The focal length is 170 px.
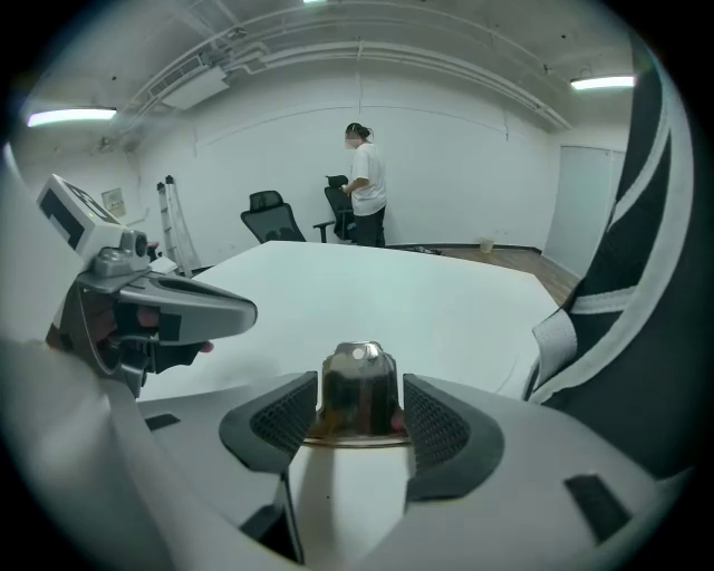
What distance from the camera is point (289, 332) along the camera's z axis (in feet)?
0.719

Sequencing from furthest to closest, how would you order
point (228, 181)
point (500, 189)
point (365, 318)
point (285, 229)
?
point (500, 189), point (228, 181), point (285, 229), point (365, 318)

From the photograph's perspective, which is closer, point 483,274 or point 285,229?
point 483,274

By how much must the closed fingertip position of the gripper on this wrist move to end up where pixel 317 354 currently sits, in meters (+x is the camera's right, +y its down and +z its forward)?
(-0.040, 0.021, 0.081)

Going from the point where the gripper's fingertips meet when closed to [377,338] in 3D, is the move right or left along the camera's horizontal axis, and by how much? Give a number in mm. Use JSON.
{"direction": "right", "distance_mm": 32}

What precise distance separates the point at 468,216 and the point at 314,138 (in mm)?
2725

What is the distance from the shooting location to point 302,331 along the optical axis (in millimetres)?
220

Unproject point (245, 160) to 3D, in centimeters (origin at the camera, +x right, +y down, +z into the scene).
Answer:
(-157.9, -185.5, 175.8)

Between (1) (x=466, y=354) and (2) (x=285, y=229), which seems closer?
(1) (x=466, y=354)

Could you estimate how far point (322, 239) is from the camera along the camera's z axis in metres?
1.593

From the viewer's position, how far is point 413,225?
2.543 metres

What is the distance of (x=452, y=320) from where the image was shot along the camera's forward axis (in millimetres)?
215

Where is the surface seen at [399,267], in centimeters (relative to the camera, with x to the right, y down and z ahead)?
(9.4, -5.2, 36.4)

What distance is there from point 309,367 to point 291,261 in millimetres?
338

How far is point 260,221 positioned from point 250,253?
3.481 ft

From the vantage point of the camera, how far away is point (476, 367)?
0.491 ft

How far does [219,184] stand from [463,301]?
3220mm

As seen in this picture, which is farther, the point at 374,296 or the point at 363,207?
the point at 363,207

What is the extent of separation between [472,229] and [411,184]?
144.1 cm

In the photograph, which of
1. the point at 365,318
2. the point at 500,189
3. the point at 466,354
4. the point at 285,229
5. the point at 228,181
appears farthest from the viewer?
the point at 500,189

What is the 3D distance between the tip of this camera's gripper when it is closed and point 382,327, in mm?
118

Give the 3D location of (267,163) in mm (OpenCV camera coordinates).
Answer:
(-1255, -1775, 1839)

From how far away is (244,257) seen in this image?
0.515 m

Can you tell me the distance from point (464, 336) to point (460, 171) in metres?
3.120

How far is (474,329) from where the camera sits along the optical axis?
7.70 inches

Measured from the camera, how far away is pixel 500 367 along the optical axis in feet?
0.469

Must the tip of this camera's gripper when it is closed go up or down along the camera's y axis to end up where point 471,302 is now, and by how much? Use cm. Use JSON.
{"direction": "up", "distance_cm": 3.3}
